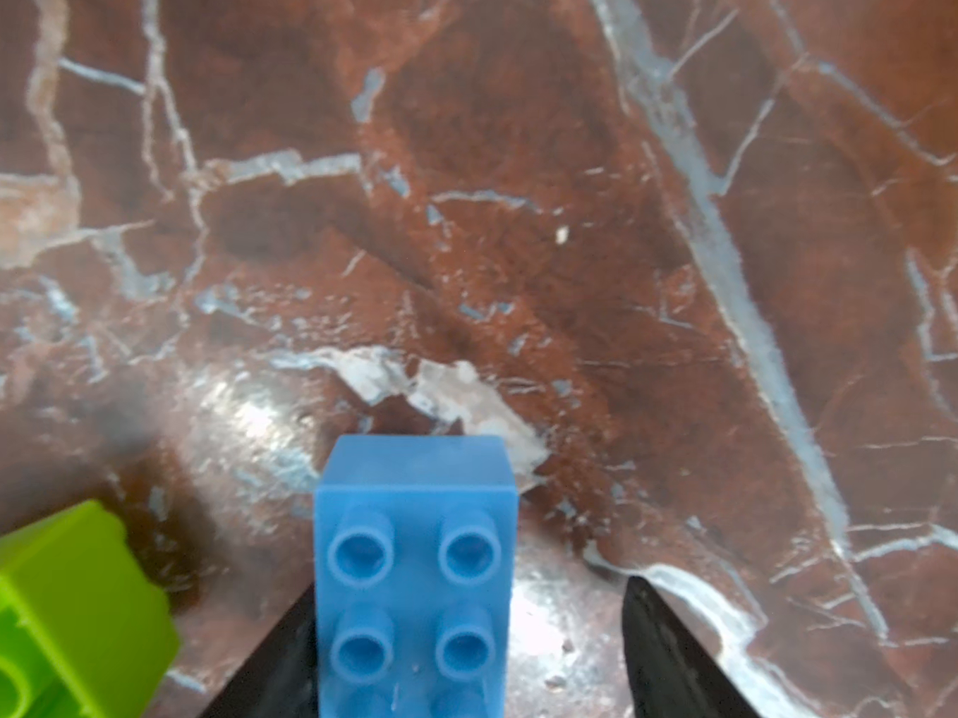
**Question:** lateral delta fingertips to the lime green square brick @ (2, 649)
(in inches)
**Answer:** 2.8 left

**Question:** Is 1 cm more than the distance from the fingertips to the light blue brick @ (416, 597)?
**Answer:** no

